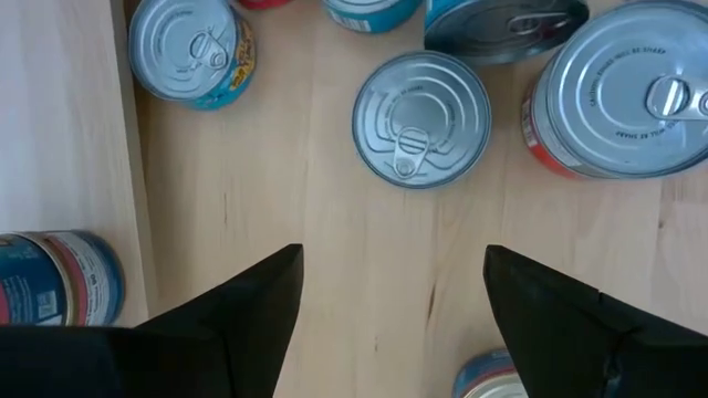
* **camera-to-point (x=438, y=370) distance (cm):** 26
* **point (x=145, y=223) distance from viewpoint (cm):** 26
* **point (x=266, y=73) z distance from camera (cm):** 27
